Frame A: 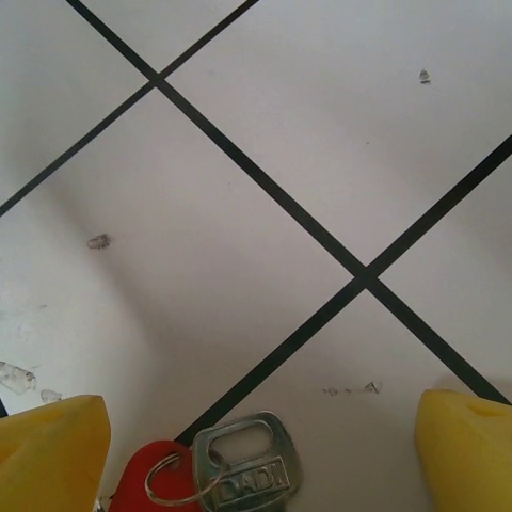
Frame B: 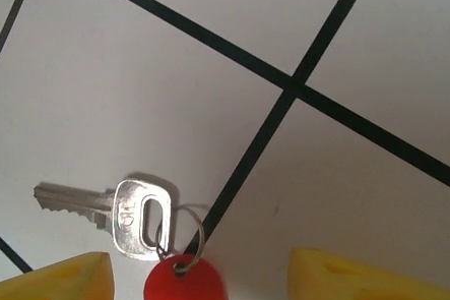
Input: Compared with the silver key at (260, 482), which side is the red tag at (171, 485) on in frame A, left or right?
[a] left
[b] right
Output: a
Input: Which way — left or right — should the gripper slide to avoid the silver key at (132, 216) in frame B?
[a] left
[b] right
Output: b
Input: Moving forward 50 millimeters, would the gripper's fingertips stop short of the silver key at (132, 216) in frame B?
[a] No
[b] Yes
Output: a
